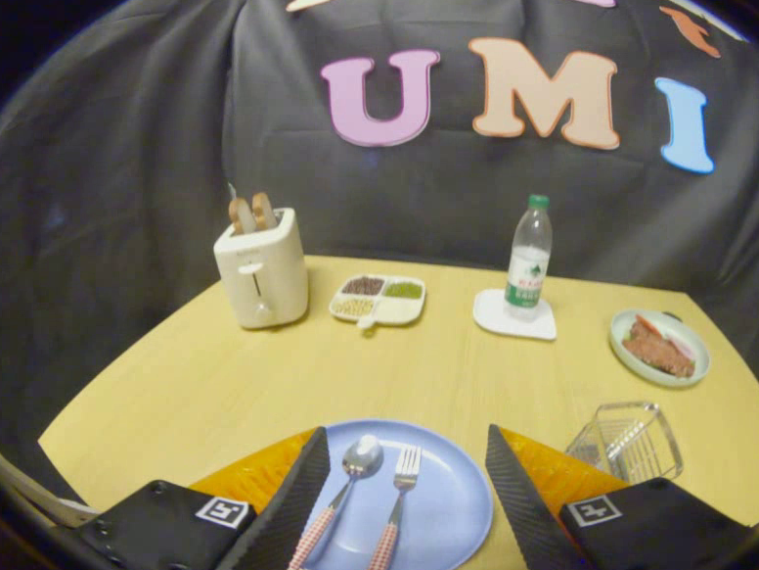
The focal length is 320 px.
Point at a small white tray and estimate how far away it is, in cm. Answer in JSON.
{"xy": [397, 310], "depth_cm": 52.8}
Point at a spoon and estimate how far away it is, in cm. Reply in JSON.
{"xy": [363, 457], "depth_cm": 29.4}
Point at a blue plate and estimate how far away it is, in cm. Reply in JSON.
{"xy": [445, 518], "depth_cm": 23.5}
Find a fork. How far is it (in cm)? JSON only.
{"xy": [411, 454], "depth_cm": 30.3}
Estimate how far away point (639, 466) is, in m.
0.247
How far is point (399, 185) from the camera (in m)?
0.691
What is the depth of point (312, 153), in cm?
67.7
